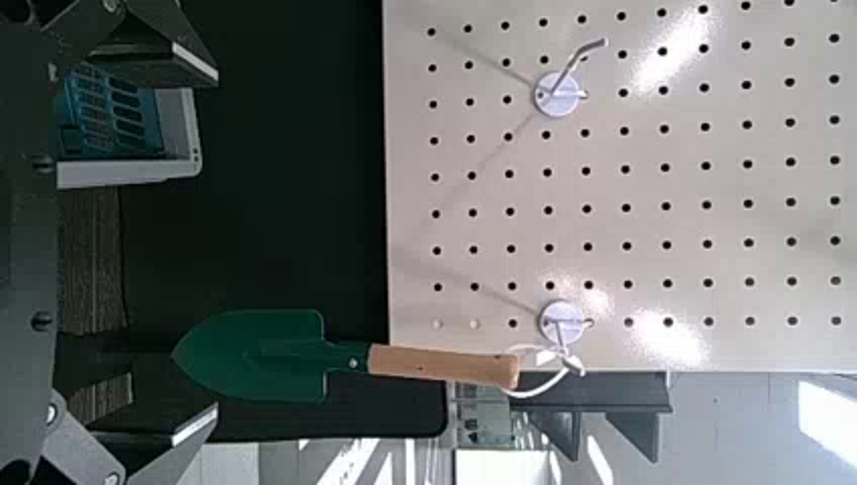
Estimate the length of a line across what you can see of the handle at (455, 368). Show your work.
Physical span ≈ 8.8 cm
Edges: (368, 361), (517, 373)
Span in pixels = sqrt((517 - 368)^2 + (373 - 361)^2) = 149 px
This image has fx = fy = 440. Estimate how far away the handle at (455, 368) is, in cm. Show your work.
Depth = focal length * physical span / span in pixels = 440 * 8.8 / 149 = 26.0 cm
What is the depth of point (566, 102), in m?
0.33
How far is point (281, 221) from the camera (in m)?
0.38
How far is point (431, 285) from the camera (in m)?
0.35
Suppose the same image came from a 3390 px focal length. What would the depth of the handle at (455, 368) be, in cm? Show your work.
Depth = focal length * physical span / span in pixels = 3390 * 8.8 / 149 = 200.2 cm
